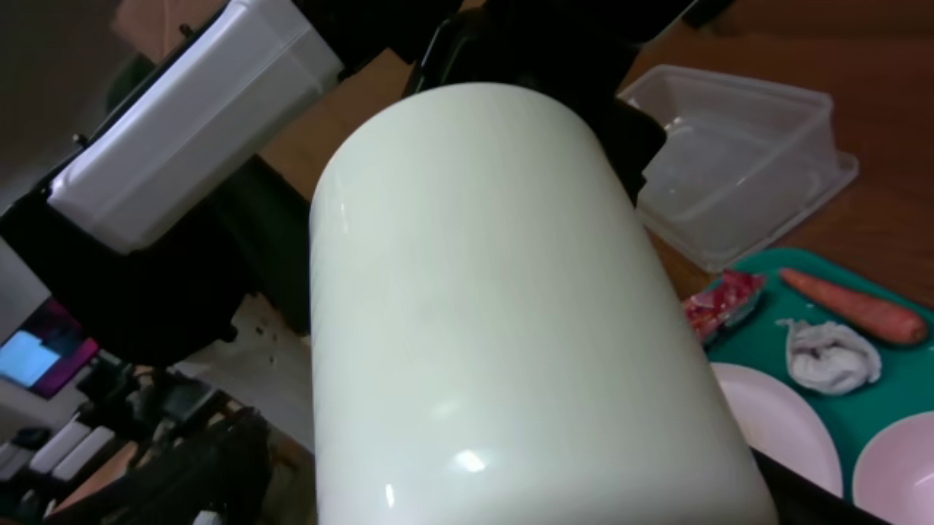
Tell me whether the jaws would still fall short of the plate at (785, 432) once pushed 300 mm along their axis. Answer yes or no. no
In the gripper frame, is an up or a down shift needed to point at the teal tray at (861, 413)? down
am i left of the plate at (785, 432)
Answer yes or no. yes
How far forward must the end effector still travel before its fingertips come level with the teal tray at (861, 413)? 208 mm
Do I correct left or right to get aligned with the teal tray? right
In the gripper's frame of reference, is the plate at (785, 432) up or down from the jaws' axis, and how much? down: 210 mm
